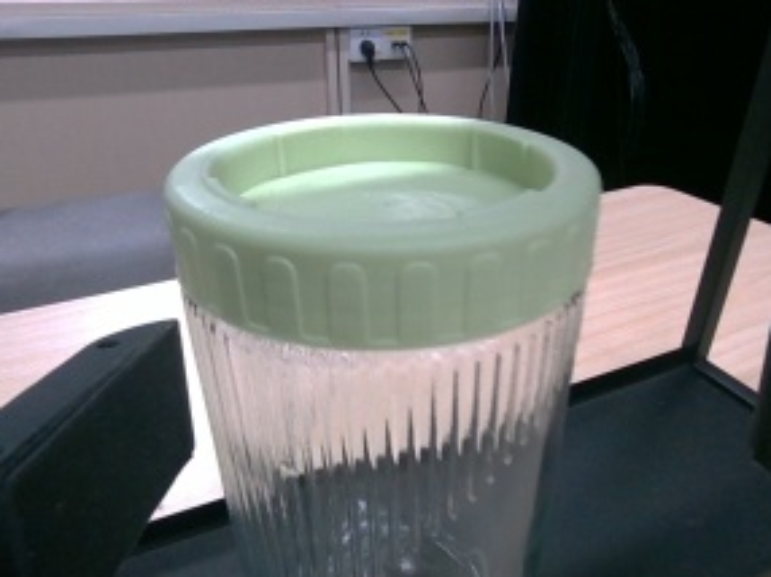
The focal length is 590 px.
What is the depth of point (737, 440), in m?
0.244
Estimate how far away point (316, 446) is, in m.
0.095
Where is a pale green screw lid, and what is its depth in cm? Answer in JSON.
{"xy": [381, 230], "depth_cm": 8.1}
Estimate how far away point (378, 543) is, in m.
0.104
